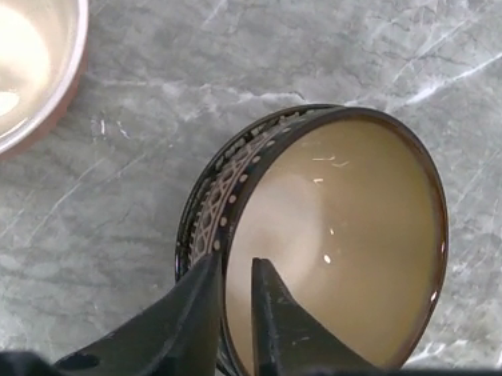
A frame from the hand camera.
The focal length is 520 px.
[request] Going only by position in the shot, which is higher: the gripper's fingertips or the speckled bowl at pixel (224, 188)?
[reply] the speckled bowl at pixel (224, 188)
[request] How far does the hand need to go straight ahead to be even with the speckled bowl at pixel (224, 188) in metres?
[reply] 0.028
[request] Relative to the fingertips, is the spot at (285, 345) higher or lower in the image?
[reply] lower
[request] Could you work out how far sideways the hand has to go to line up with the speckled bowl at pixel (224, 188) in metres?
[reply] 0.005 to the left
